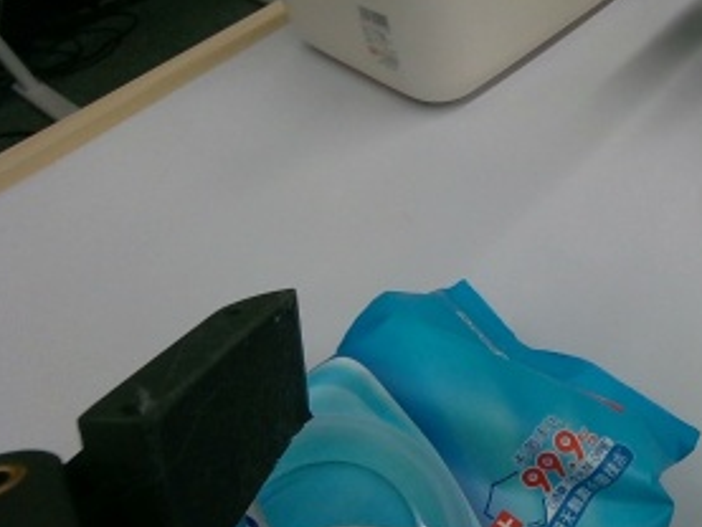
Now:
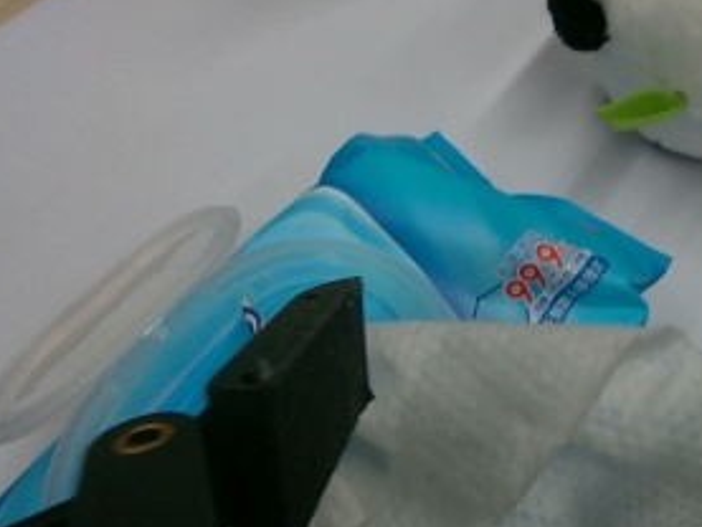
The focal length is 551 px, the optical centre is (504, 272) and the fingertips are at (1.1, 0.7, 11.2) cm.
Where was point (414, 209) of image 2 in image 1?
[433, 385]
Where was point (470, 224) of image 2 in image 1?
[489, 404]
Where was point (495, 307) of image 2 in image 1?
[510, 495]
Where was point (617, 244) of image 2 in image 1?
[642, 420]
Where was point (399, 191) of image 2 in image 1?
[419, 365]
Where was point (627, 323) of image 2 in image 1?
[648, 524]
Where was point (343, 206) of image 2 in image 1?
[361, 379]
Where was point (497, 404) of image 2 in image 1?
out of view
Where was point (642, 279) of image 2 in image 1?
[667, 463]
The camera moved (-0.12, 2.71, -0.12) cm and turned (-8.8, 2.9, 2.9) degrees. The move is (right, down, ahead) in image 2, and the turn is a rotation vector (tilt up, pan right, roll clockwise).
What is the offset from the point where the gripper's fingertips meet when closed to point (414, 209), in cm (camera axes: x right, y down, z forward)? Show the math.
Same point in image 1: (433, 385)
Lens distortion: small
Corrected for the turn = (433, 385) rotated by (8.8, -2.9, -2.9) degrees = (410, 303)
Parallax in y = 303 − 209 = 94 px
Pixels from centre = 303 − 272 = 31 px
Depth = (focal length × move down − pixels from centre × move ahead) ÷ parallax = (551 × 2.71 − 31 × (-0.12)) ÷ 94 = (1493.21 − (-3.72)) ÷ 94 = 1496.93 ÷ 94 = 15.9 cm
Right of the camera = (x − centre x) × depth ÷ focal length = (414 − 504) × 15.9 ÷ 551 = -2.6 cm
Down from the camera = (y − centre y) × depth ÷ focal length = (209 − 272) × 15.9 ÷ 551 = -1.8 cm
Offset = (right, down, depth) − fingertips = (-2.6, -1.8, 15.9) − (1.1, 0.7, 11.2) = (-3.7, -2.5, 4.7) cm
Between the fingers? no
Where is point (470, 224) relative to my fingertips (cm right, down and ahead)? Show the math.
Same point in image 1: (489, 404)
Lens distortion: small
Corrected for the turn = (489, 404) rotated by (8.8, -2.9, -2.9) degrees = (466, 319)
Parallax in y = 319 − 224 = 95 px
Pixels from centre = 319 − 272 = 47 px
Depth = (focal length × move down − pixels from centre × move ahead) ÷ parallax = (551 × 2.71 − 47 × (-0.12)) ÷ 95 = (1493.21 − (-5.64)) ÷ 95 = 1498.85 ÷ 95 = 15.8 cm
Right of the camera = (x − centre x) × depth ÷ focal length = (470 − 504) × 15.8 ÷ 551 = -1.0 cm
Down from the camera = (y − centre y) × depth ÷ focal length = (224 − 272) × 15.8 ÷ 551 = -1.4 cm
Offset = (right, down, depth) − fingertips = (-1.0, -1.4, 15.8) − (1.1, 0.7, 11.2) = (-2.1, -2.1, 4.6) cm
Between the fingers? no
